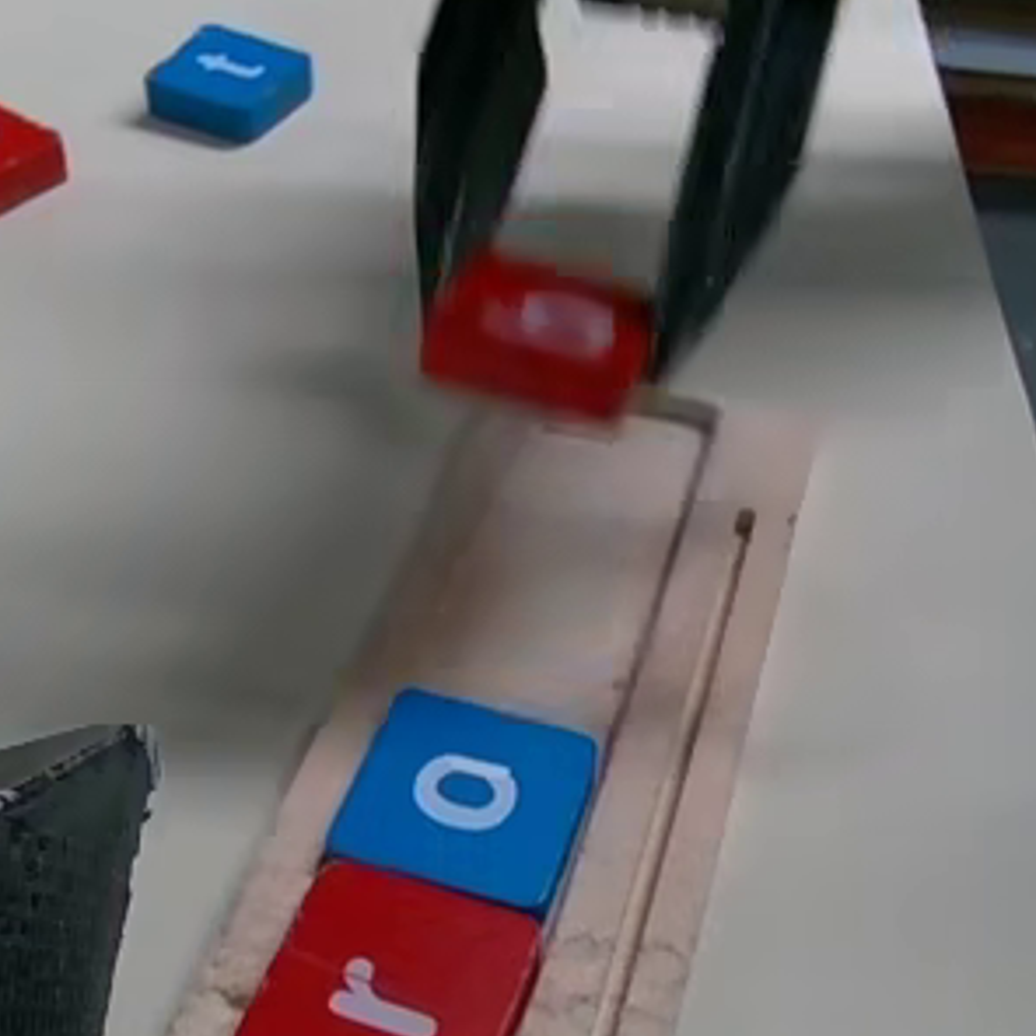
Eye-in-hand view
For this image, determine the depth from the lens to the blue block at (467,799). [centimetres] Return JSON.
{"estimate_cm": 19.0}
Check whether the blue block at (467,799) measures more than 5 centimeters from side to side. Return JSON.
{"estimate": false}
